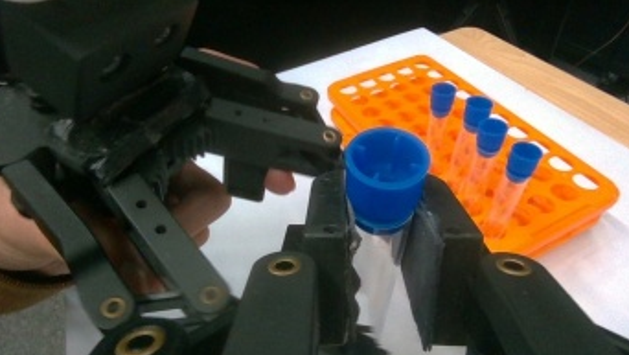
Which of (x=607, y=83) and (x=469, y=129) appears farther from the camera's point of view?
(x=607, y=83)

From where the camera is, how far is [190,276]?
0.338 ft

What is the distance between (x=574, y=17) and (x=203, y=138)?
5.227 feet

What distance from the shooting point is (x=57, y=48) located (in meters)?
0.110

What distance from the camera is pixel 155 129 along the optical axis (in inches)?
5.32

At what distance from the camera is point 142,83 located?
0.142 m

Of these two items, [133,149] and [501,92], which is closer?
[133,149]

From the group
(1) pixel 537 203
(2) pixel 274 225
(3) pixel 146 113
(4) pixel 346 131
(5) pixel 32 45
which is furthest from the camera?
(4) pixel 346 131

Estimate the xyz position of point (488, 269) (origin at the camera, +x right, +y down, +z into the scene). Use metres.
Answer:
(0.031, 0.016, 0.068)

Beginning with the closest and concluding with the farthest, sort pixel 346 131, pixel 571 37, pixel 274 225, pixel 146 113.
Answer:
pixel 146 113 → pixel 274 225 → pixel 346 131 → pixel 571 37

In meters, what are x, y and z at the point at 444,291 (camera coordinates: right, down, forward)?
(0.025, 0.022, 0.075)

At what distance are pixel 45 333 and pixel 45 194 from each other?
47.31 inches

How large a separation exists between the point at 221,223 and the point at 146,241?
248 mm

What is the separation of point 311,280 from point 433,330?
31 millimetres

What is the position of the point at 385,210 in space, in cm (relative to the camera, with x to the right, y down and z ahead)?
(1.4, 0.7, 8.0)

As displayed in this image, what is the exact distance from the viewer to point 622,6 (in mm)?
1213

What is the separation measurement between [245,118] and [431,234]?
0.085 m

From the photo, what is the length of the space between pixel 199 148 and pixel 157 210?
4.1 cm

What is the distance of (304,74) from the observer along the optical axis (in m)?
0.517

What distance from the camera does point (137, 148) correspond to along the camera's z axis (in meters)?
0.131

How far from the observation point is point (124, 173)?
121mm

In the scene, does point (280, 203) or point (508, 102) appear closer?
point (280, 203)

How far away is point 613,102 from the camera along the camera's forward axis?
0.445 metres
